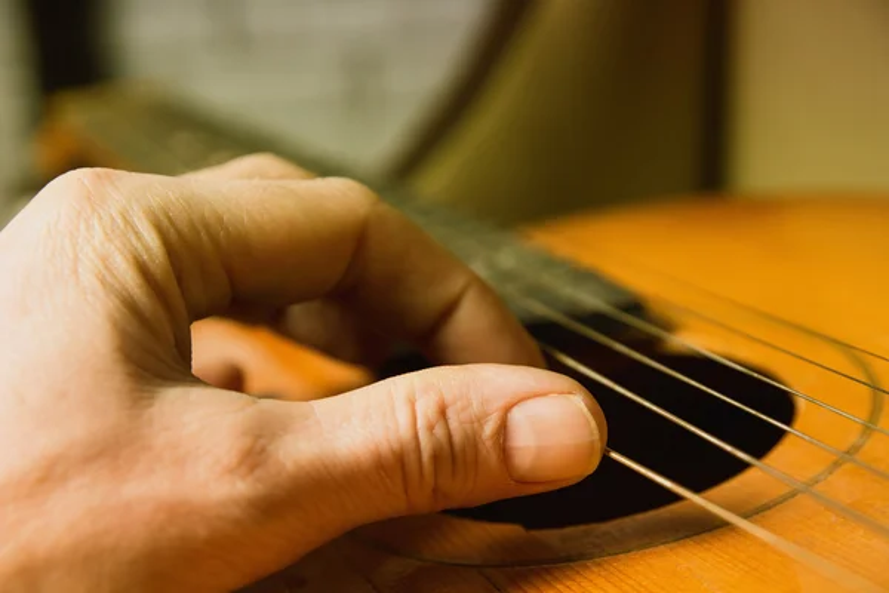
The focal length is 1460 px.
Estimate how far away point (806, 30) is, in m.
0.625
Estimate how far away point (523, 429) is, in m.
0.269
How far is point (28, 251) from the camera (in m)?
0.273
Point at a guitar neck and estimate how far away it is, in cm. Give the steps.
Location: (218, 143)
Endpoints: (58, 103), (640, 307)
Size in pixels = √((640 - 58)² + (307 - 103)²) = 617 px
Actual size ≈ 25.0 cm
Distance = focal length × actual size / size in pixels = 1460 × 25.0 / 617 = 59.2 cm
